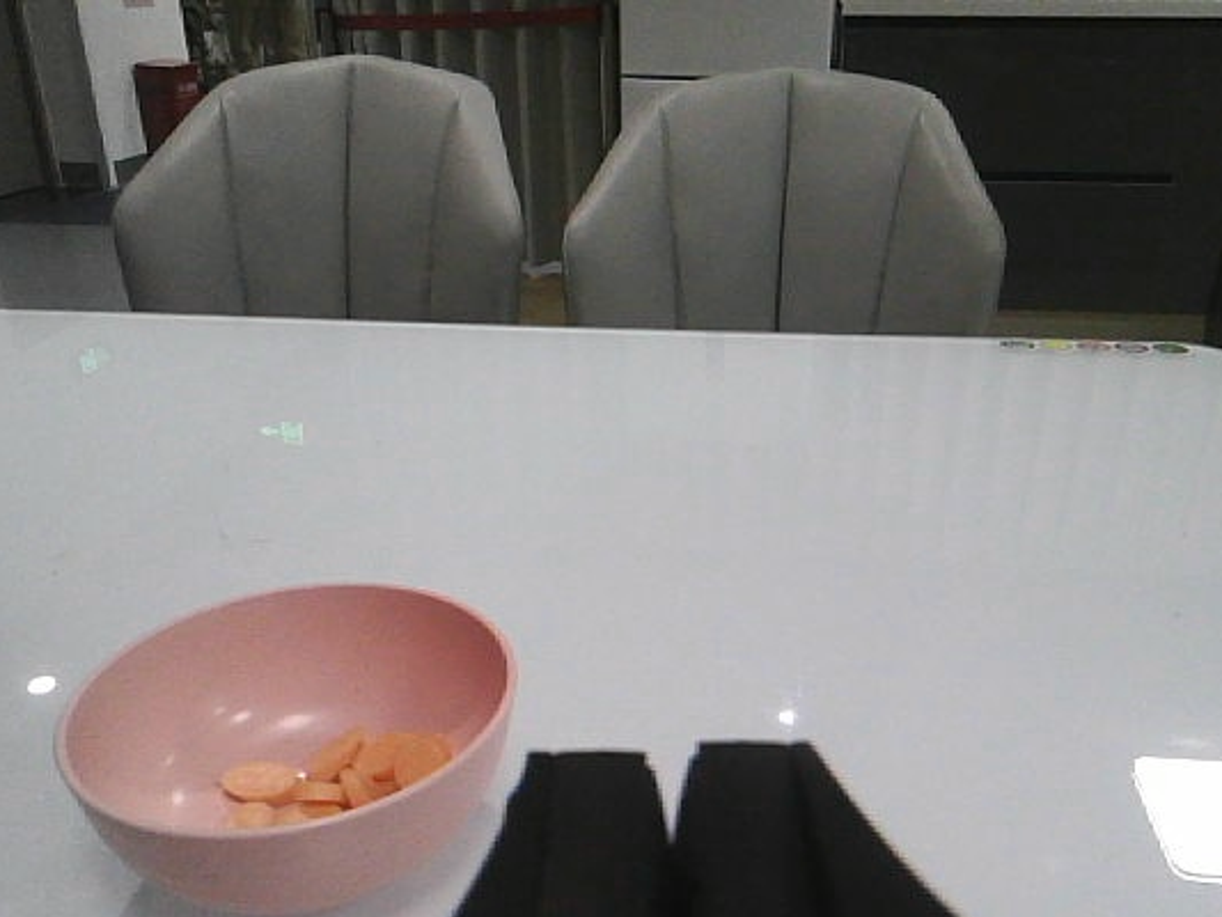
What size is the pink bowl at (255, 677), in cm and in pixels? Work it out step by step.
Actual span ≈ 12.5 cm
Opposite edges: (90, 817), (514, 676)
Apparent span = √((514 − 90)² + (817 − 676)²) = 447 px
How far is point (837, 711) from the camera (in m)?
0.44
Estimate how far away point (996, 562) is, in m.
0.55
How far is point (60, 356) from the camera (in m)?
0.85
